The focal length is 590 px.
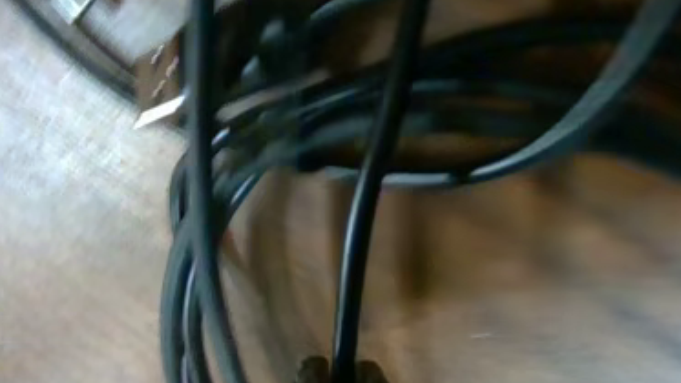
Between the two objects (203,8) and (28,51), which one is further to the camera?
(28,51)

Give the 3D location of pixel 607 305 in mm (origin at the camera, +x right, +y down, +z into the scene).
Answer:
(39, 17, 86)

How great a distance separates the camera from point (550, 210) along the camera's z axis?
0.085 meters

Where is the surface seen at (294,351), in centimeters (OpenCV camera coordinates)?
(-0.9, 3.1, 11.8)

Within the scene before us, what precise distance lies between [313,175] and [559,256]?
0.041 m

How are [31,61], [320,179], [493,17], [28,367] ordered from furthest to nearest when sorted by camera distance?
[28,367] > [31,61] > [320,179] > [493,17]

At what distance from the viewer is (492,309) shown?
0.095m

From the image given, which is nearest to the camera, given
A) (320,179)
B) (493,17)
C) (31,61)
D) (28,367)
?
(493,17)

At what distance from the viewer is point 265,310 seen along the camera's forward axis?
0.385 feet

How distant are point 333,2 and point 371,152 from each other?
0.023 m

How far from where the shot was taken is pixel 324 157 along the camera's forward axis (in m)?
0.098

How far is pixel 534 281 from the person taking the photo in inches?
3.55

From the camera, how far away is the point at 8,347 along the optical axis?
0.166 metres

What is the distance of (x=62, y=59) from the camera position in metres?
0.116

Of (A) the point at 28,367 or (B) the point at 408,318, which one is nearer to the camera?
(B) the point at 408,318

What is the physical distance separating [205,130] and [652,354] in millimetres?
77

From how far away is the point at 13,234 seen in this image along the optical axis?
14.5 cm

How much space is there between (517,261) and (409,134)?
0.083 feet

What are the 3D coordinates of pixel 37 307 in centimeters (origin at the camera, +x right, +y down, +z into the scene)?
(-7.7, 2.9, 15.2)

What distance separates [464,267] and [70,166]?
86 millimetres

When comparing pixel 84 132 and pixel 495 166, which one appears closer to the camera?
pixel 495 166

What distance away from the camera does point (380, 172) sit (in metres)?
0.091

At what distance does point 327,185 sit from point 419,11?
0.033 metres
